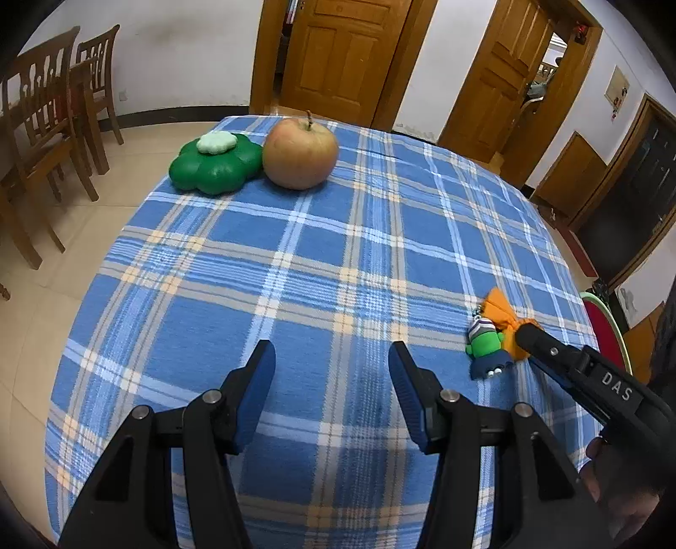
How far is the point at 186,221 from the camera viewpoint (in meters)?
0.179

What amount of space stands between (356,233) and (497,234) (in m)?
0.189

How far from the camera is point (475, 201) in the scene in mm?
298

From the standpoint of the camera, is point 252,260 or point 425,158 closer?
point 252,260

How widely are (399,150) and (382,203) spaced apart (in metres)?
0.149

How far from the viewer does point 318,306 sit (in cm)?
16.2

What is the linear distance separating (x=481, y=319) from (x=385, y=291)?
2.96 inches

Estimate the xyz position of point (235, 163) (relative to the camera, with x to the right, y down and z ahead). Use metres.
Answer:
(-0.088, -0.102, 0.200)

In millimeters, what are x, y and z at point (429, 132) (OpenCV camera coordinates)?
(675, -1050, 1562)

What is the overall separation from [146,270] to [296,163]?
0.141 metres

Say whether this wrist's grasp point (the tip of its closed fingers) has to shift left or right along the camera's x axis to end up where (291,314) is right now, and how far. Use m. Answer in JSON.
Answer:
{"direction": "left", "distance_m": 0.026}

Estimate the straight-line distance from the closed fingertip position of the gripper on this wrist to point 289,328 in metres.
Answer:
0.033

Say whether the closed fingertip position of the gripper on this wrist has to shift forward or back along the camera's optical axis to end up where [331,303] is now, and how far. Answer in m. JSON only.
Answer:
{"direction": "forward", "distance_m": 0.035}

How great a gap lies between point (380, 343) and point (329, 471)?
0.083 meters

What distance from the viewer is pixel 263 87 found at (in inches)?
52.77

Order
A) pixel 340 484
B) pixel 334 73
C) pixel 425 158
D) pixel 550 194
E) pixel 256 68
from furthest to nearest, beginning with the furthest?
pixel 550 194
pixel 334 73
pixel 256 68
pixel 425 158
pixel 340 484

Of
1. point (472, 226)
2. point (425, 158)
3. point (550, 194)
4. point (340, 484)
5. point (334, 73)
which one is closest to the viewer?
point (340, 484)

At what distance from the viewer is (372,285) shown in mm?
183

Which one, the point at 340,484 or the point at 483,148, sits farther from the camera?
the point at 483,148

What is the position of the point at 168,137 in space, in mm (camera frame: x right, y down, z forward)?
(-1102, -945, 1272)

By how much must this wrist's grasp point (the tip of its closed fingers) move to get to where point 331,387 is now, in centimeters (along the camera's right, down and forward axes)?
(-0.1, 2.4, 0.3)

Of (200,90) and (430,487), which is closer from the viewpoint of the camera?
(430,487)

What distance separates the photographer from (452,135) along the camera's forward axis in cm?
163.3

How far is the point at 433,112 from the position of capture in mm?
1422

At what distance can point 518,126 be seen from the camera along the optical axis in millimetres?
1862

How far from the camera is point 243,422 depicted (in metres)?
0.072

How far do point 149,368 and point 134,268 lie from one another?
7.7cm
